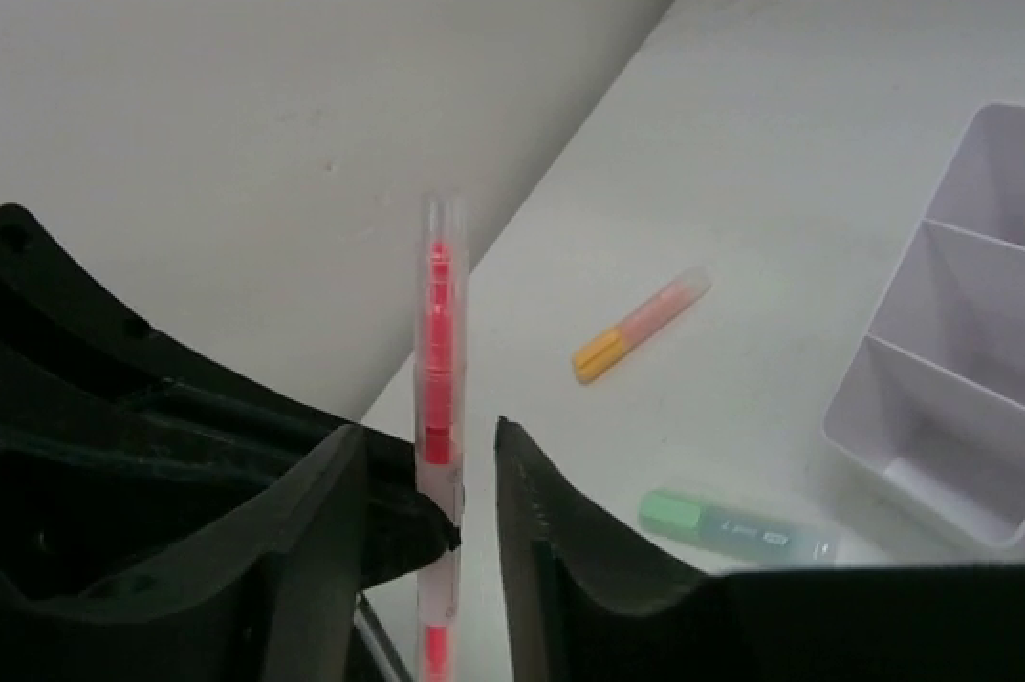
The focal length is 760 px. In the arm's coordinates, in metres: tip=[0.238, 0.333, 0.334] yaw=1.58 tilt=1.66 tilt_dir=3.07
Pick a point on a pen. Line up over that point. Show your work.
Pen: pixel (442, 262)
Spot straight below the gripper: (430, 440)
Error right in the image ~ 0.026 m
Error up in the image ~ 0.010 m
Image right, in the arm's axes = (cos(yaw), sin(yaw)) = (cos(1.58), sin(1.58)) = (-0.009, 1.000)
Image up, in the arm's axes = (-sin(yaw), cos(yaw)) = (-1.000, -0.009)
Move = error right * image right + error up * image up = 0.026 * (-0.009, 1.000) + 0.010 * (-1.000, -0.009) = (-0.010, 0.026) m
Target = tip + move = (0.238, 0.333) + (-0.010, 0.026) = (0.228, 0.359) m
Length of the move = sqrt((-0.010)**2 + 0.026**2) = 0.028 m
Lined up to begin with (within 0.02 m)? 0.028 >= 0.02, so no
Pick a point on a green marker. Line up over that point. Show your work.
Green marker: pixel (735, 533)
Spot straight below the gripper: (430, 440)
Error right in the image ~ -0.046 m, after correcting for the viewing angle (in raw pixels, the point is right of the landing spot)
Error up in the image ~ 0.134 m, after correcting for the viewing angle (in raw pixels, the point is below the landing spot)
Image right, in the arm's axes = (cos(yaw), sin(yaw)) = (cos(1.58), sin(1.58)) = (-0.009, 1.000)
Image up, in the arm's axes = (-sin(yaw), cos(yaw)) = (-1.000, -0.009)
Move = error right * image right + error up * image up = -0.046 * (-0.009, 1.000) + 0.134 * (-1.000, -0.009) = (-0.134, -0.047) m
Target = tip + move = (0.238, 0.333) + (-0.134, -0.047) = (0.104, 0.286) m
Length of the move = sqrt((-0.134)**2 + (-0.047)**2) = 0.142 m
Lined up to begin with (within 0.02 m)? 0.142 >= 0.02, so no
